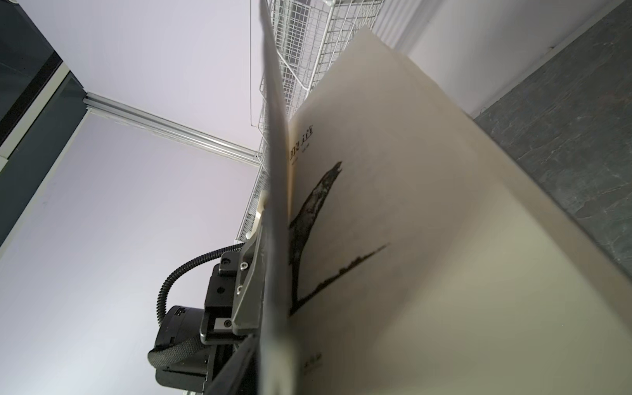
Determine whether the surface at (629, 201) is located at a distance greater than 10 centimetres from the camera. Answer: yes
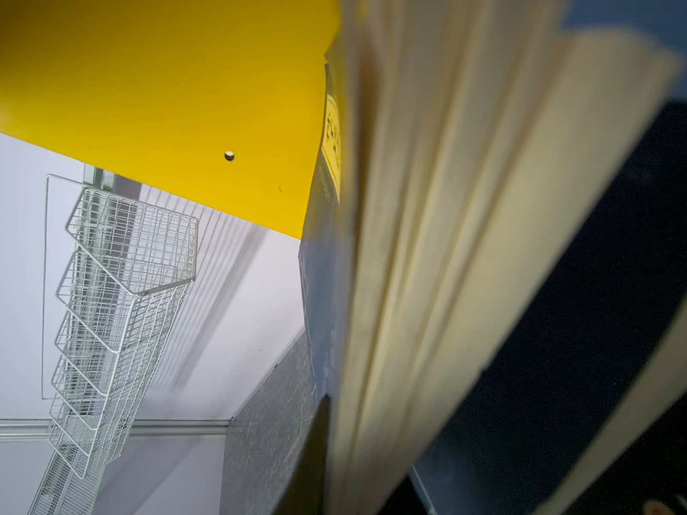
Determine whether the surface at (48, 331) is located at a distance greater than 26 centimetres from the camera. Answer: yes
